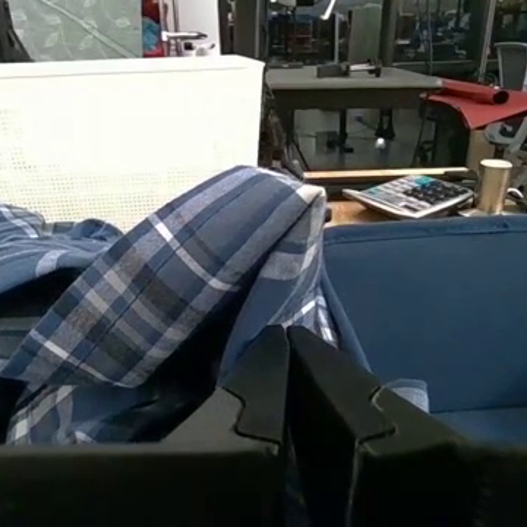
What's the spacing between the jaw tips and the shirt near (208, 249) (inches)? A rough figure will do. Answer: 1
